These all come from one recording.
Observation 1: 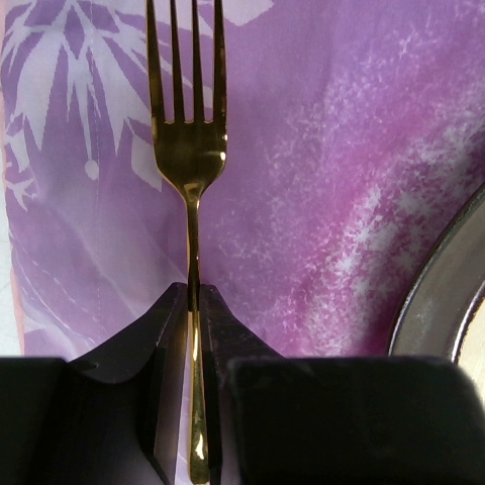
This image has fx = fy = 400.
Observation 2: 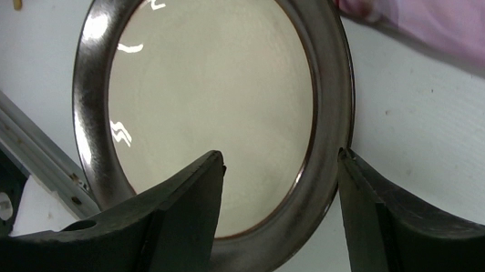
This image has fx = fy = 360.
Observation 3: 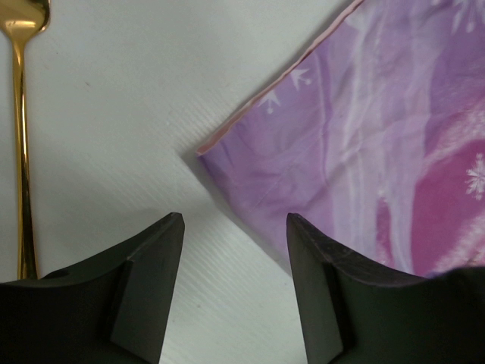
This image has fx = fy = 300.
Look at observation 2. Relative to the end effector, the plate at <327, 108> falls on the right.
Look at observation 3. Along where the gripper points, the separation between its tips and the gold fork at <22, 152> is 1.1 centimeters.
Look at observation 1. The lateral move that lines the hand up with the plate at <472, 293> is 8.8 centimeters right.
